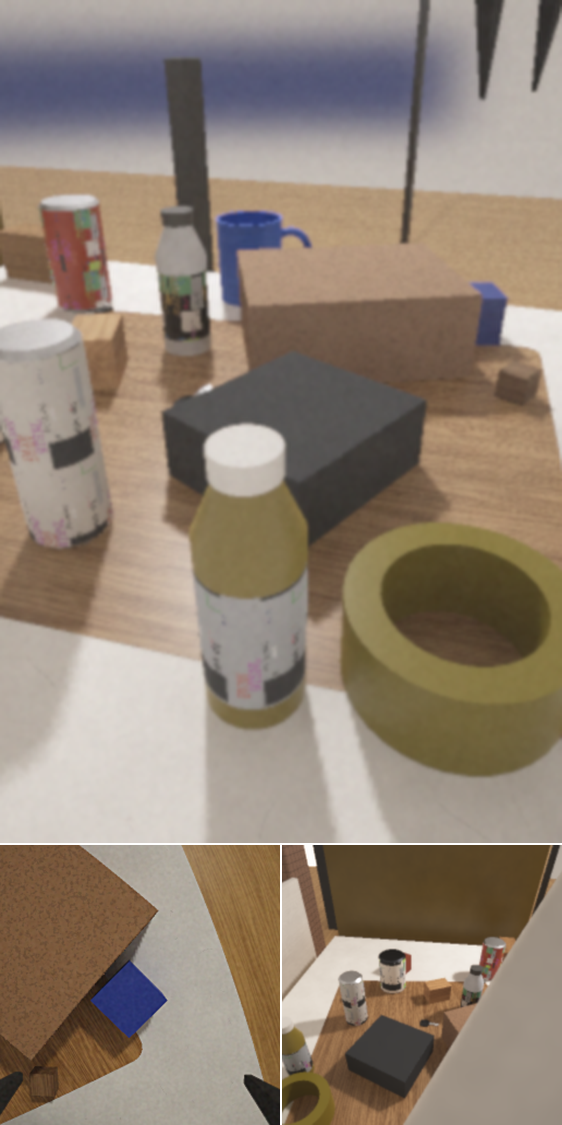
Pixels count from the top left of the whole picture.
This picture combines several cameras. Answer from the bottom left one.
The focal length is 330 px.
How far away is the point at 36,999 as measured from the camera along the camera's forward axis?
0.905 ft

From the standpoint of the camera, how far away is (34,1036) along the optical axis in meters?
0.279

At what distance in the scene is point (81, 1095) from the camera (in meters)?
0.371

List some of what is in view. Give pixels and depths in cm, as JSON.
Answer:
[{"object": "block", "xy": [44, 1082], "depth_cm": 33.9}, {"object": "box", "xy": [17, 921], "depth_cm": 26.8}, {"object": "cube", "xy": [128, 999], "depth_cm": 30.8}]

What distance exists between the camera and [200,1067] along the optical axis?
0.371 meters

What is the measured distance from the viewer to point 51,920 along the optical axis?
269 millimetres

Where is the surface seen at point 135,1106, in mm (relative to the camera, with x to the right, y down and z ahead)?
(-5, 141, 374)

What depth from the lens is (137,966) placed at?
1.169ft

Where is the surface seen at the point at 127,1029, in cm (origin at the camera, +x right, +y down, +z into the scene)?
(-1.2, 4.2, 31.1)

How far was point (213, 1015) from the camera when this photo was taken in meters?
0.365

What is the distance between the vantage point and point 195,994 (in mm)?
362
